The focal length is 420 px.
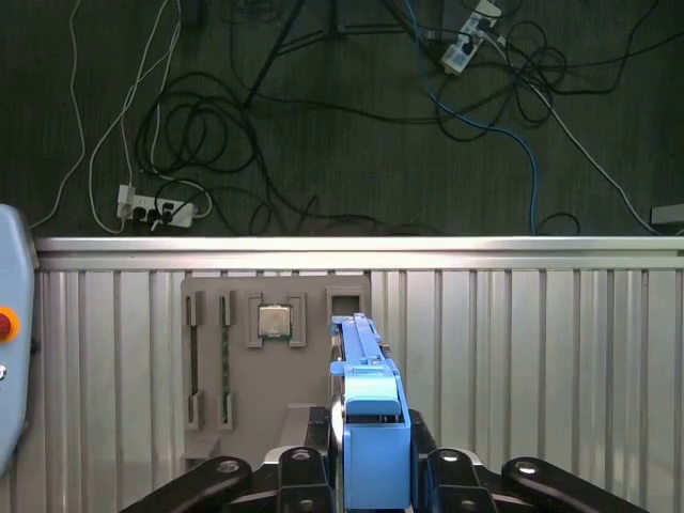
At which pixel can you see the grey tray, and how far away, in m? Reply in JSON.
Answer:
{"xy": [267, 395], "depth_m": 0.470}

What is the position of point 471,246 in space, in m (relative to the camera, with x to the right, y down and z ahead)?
(0.146, -0.018, 0.475)

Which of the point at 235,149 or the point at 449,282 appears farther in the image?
the point at 235,149

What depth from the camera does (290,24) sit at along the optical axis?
1293mm

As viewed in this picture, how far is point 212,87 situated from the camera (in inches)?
51.44

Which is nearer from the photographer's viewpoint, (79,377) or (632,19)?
(79,377)

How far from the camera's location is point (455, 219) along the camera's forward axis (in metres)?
1.316

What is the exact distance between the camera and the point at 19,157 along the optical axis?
1.316 metres

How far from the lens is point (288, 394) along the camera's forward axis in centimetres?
47.0

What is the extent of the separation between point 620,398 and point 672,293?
135 mm

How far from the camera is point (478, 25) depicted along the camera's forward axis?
1.279 meters

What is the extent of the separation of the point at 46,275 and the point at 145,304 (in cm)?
11.9

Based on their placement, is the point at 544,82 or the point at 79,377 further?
the point at 544,82

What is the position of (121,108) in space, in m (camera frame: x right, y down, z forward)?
(-0.692, -0.482, 1.313)

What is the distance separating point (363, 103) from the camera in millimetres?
1309

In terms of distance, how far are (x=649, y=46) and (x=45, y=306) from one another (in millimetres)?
1716

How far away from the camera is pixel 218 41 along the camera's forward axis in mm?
1304

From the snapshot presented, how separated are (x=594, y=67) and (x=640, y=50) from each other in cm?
15.5

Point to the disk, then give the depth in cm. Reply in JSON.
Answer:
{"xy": [363, 353], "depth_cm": 17.4}
